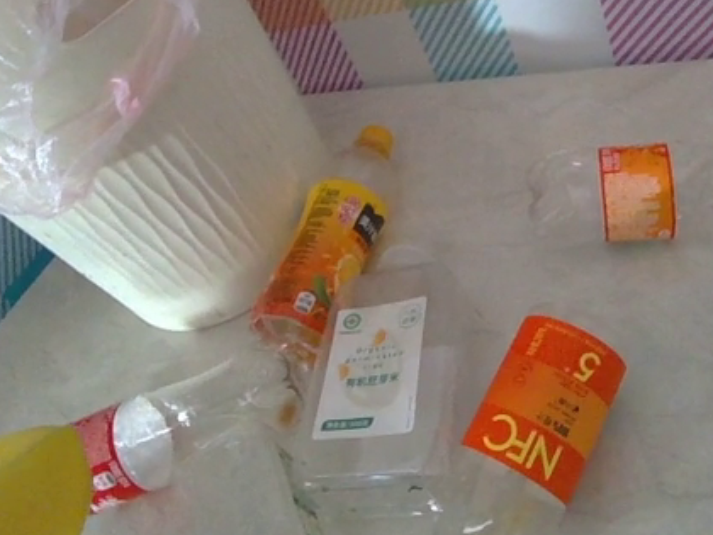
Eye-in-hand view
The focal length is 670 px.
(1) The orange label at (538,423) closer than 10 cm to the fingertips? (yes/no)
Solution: no
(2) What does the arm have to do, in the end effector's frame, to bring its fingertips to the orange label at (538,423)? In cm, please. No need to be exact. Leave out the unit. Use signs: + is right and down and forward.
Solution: [6, 16, 17]
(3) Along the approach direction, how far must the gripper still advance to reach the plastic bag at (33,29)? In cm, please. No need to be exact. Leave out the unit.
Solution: 28
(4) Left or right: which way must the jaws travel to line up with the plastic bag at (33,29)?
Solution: left
